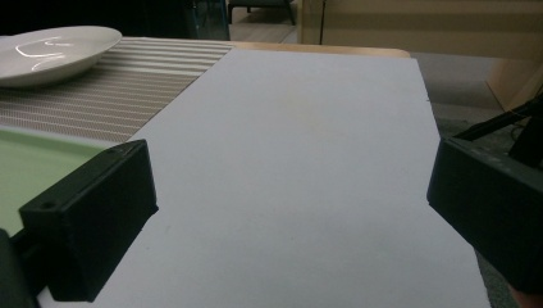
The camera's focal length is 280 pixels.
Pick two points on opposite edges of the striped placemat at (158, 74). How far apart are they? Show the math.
Real size ≈ 29.3 cm
Edges: (31, 127), (230, 45)
Size in the image = sqrt((230 - 31)^2 + (127 - 45)^2) = 215 px
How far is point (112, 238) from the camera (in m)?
0.069
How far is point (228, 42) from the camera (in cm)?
49.5
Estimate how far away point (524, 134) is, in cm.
116.4
